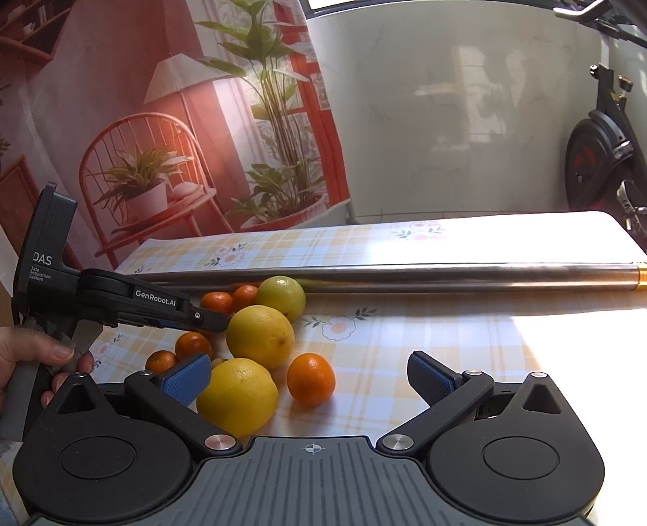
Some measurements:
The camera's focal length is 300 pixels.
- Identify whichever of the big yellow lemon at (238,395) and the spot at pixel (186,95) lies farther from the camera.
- The spot at pixel (186,95) is more distant.
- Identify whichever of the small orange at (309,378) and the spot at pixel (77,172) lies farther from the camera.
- The spot at pixel (77,172) is more distant.
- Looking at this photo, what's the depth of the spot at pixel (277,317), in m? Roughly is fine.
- It's about 0.24 m away.
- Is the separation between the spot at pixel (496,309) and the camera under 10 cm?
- nope
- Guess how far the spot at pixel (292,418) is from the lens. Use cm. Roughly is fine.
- The camera is 21 cm from the spot at pixel (292,418).
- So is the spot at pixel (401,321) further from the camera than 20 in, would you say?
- nope
